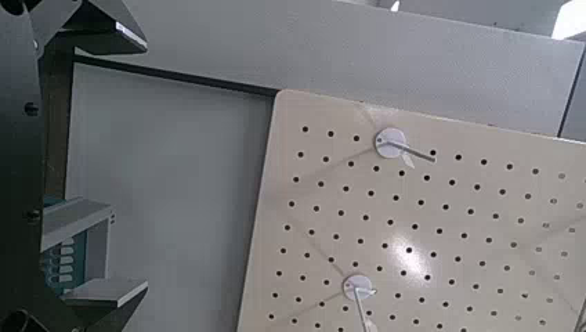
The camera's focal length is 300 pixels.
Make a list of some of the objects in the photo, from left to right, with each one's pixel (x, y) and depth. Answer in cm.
white round hook: [364, 285]; 35.5 cm
white round hook: [383, 148]; 33.3 cm
beige pegboard: [455, 226]; 34.3 cm

